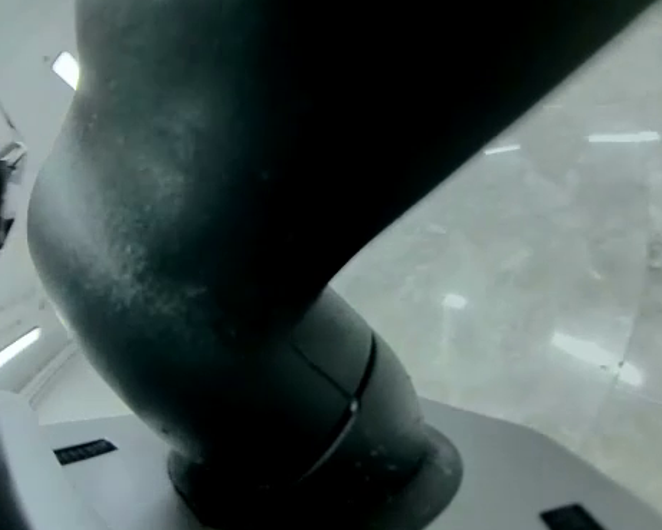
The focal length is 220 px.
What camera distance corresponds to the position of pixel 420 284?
0.521 meters

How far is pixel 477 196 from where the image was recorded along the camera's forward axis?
0.494 metres

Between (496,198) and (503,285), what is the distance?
230 millimetres

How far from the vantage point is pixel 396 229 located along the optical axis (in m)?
0.694

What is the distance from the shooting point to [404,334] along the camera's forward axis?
0.485 m

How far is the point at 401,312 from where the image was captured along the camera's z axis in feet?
1.714

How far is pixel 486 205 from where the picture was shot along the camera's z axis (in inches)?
18.26

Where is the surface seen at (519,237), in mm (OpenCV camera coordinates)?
(389, -60, 369)

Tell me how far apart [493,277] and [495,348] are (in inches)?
5.63

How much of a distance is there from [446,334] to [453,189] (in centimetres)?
41.4

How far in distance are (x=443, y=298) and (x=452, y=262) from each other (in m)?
0.090

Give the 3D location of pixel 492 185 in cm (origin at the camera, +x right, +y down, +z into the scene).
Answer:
(41.3, -20.4, 47.0)

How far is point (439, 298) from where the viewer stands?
461mm

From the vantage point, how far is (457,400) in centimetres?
32.2

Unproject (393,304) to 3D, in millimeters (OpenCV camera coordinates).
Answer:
(165, 104, 558)

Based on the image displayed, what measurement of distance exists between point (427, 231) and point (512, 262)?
0.834ft

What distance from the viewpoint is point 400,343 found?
48.1 centimetres

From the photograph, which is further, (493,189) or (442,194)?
(442,194)

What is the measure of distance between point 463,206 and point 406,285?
0.854 feet
